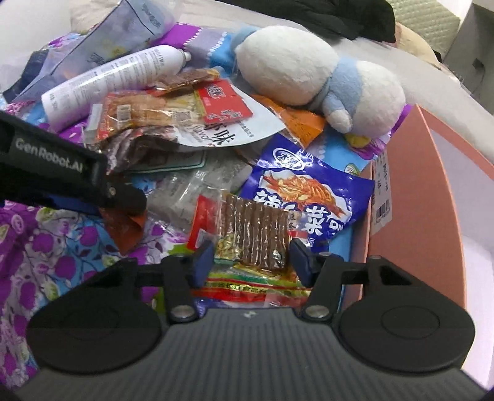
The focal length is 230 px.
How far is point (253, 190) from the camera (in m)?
0.201
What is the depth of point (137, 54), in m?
0.248
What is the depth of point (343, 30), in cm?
45.0
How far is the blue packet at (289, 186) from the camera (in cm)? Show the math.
Physical size: about 10.4 cm
Opposite edges: (254, 167), (353, 222)
Size in the image = sqrt((353 - 254)^2 + (222 - 167)^2) = 113 px
Distance from the camera = focal length * physical size / size in the image = 230 * 10.4 / 113 = 21.2 cm
